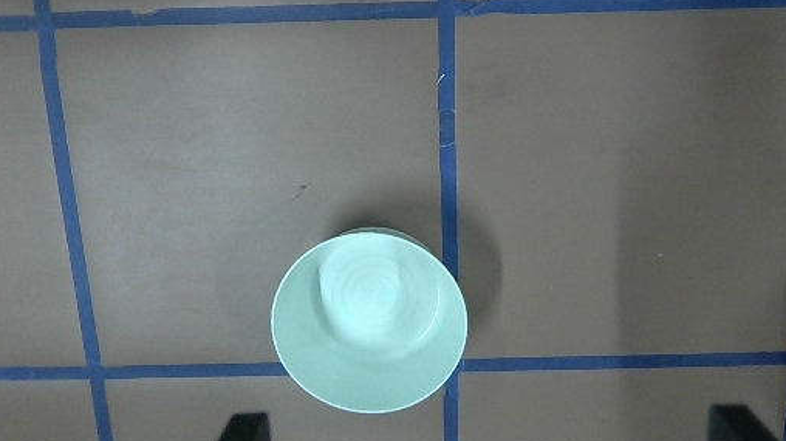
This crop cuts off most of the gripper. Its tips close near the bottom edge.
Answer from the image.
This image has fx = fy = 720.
From the lens, the mint-green bowl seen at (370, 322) is about 0.480 m away.
With the gripper as reference, the mint-green bowl sits to the left.
